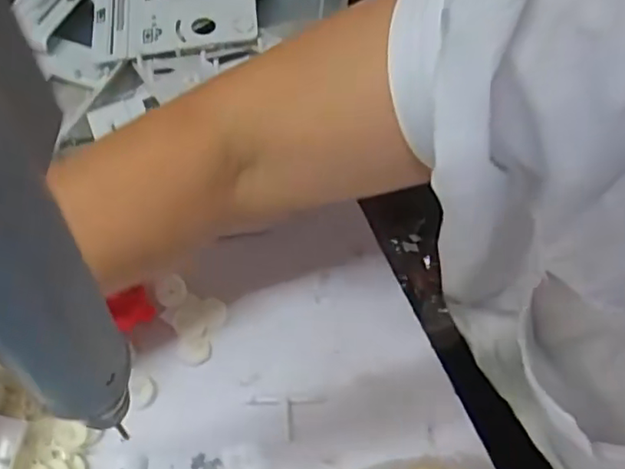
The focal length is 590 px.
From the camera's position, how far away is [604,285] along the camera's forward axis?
293mm

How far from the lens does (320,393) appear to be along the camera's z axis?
389 mm

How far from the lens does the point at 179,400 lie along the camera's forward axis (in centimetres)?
37.9

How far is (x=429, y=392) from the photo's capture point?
0.394m

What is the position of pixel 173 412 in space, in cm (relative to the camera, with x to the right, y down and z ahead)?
(-9.3, 11.9, 37.4)

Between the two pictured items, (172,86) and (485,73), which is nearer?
(485,73)

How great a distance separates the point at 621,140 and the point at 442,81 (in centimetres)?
7.3

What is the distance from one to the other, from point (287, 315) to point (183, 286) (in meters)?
0.079

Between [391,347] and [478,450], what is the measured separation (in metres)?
0.084

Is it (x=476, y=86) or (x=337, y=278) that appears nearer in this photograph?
(x=476, y=86)

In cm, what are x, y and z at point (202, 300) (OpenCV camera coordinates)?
(-8.2, 4.8, 42.0)

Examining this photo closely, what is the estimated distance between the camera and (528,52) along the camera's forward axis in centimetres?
23.2

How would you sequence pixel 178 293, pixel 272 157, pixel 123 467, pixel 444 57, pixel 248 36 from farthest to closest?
pixel 248 36, pixel 178 293, pixel 123 467, pixel 272 157, pixel 444 57

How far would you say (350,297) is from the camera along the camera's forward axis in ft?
1.409

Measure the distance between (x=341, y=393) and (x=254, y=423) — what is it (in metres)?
0.062

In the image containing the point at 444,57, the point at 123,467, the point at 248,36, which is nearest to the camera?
the point at 444,57

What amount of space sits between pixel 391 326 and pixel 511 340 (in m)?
0.082

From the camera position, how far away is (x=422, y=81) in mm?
256

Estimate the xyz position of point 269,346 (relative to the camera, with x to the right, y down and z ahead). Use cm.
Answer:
(-3.1, 7.9, 40.5)

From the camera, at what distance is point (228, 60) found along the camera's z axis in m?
0.507

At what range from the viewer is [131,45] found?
49.4cm

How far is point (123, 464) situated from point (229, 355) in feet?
0.330

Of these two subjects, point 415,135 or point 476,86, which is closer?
point 476,86
